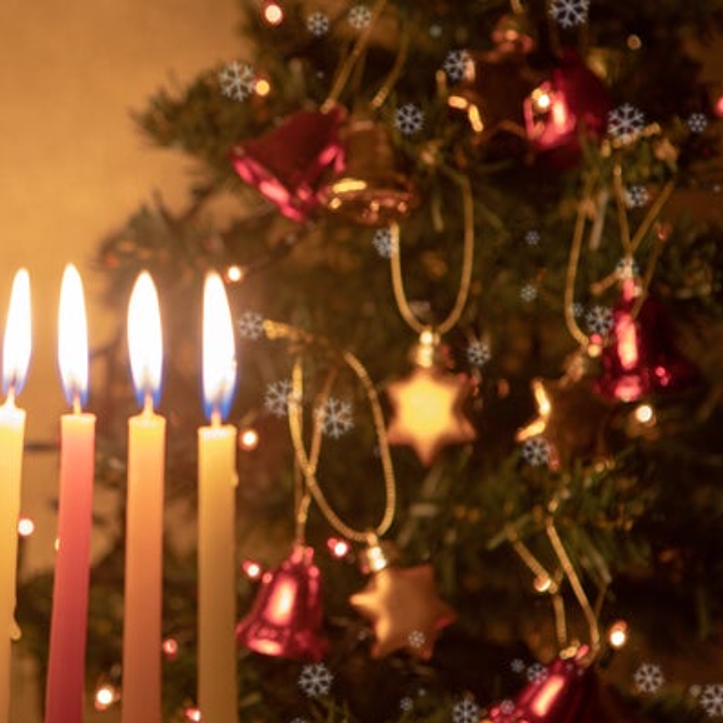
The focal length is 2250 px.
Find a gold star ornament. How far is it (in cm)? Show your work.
Pixel: (403, 610)
Endpoints: (377, 572), (430, 656)
Size in pixels = √((430 - 377)² + (656 - 572)²) = 99 px
Real size ≈ 3.5 cm
Distance = focal length × real size / size in pixels = 2250 × 3.5 / 99 = 79.5 cm
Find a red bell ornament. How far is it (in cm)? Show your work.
Pixel: (641, 350)
Endpoints: (632, 279), (645, 396)
Size in pixels = √((645 - 632)² + (396 - 279)²) = 118 px
Real size ≈ 4.1 cm
Distance = focal length × real size / size in pixels = 2250 × 4.1 / 118 = 78.2 cm
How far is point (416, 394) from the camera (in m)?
0.801
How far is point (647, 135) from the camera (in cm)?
80.7
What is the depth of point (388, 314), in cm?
85.0
